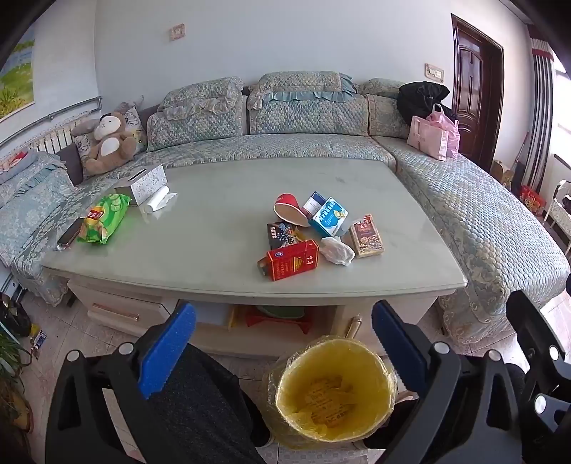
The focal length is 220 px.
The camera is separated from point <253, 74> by 59.6 inches.
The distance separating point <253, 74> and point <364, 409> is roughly 87.9 inches.
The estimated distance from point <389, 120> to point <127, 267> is 72.5 inches.
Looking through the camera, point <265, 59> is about 55.9 inches away.
